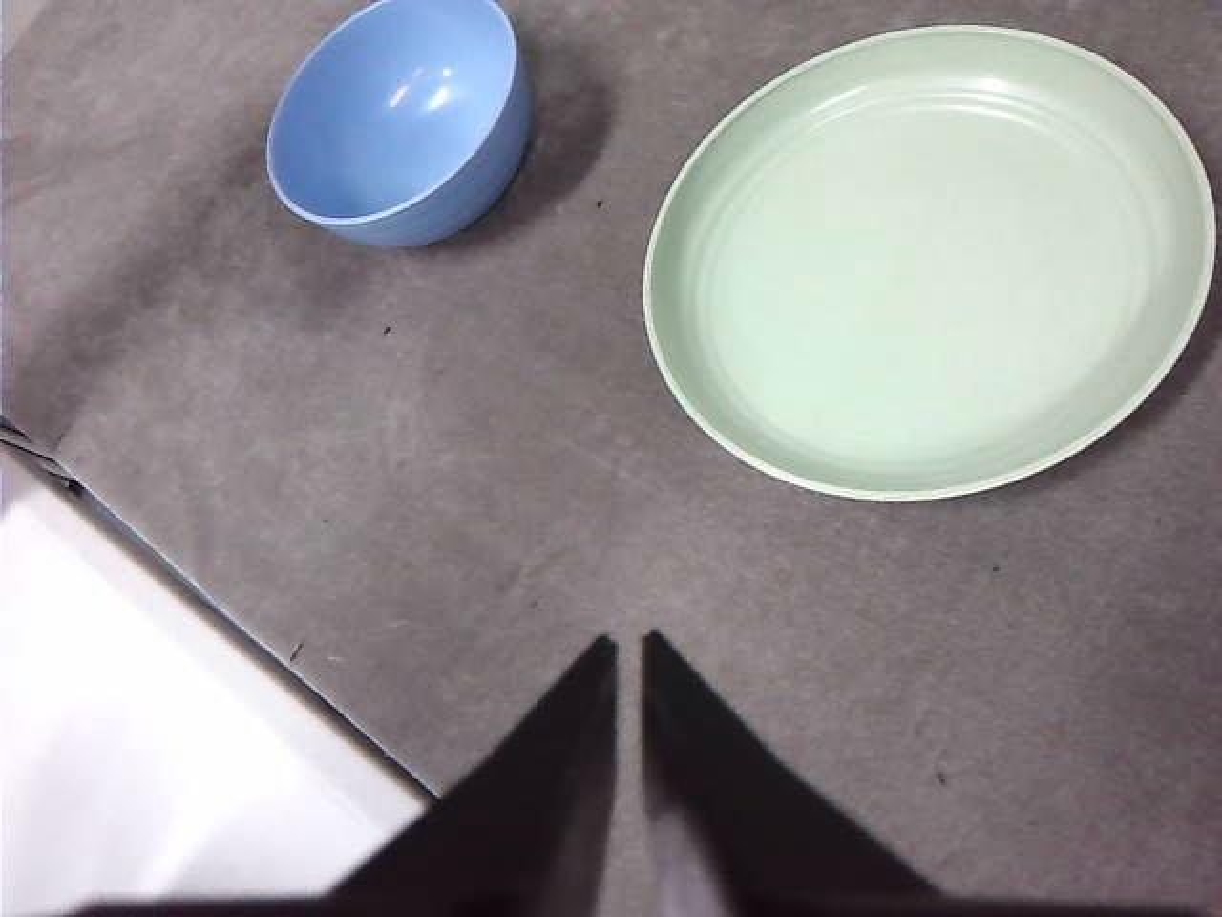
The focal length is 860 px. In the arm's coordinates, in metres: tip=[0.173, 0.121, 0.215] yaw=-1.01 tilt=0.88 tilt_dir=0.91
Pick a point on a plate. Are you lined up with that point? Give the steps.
Plate: pixel (932, 258)
Going straight down, the gripper lands at: (849, 780)
Error right in the image ≈ 0.054 m
Error up in the image ≈ 0.192 m
Image right, in the arm's axes = (cos(yaw), sin(yaw)) = (cos(-1.01), sin(-1.01)) = (0.532, -0.847)
Image up, in the arm's axes = (-sin(yaw), cos(yaw)) = (0.847, 0.532)
Move = error right × image right + error up × image up = 0.054 × (0.532, -0.847) + 0.192 × (0.847, 0.532) = (0.191, 0.056) m
Target = tip + move = (0.173, 0.121) + (0.191, 0.056) = (0.364, 0.177) m
Length of the move = √(0.191² + 0.056²) = 0.199 m
Lined up (within 0.02 m)? 0.199 ≥ 0.02, so no
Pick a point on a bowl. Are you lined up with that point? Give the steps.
Bowl: pixel (400, 121)
Going straight down, the gripper lands at: (849, 780)
Error right in the image ≈ -0.199 m
Error up in the image ≈ 0.338 m
Image right, in the arm's axes = (cos(yaw), sin(yaw)) = (cos(-1.01), sin(-1.01)) = (0.532, -0.847)
Image up, in the arm's axes = (-sin(yaw), cos(yaw)) = (0.847, 0.532)
Move = error right × image right + error up × image up = -0.199 × (0.532, -0.847) + 0.338 × (0.847, 0.532) = (0.180, 0.348) m
Target = tip + move = (0.173, 0.121) + (0.180, 0.348) = (0.353, 0.469) m
Length of the move = √(0.180² + 0.348²) = 0.392 m
Lined up (within 0.02 m)? 0.392 ≥ 0.02, so no
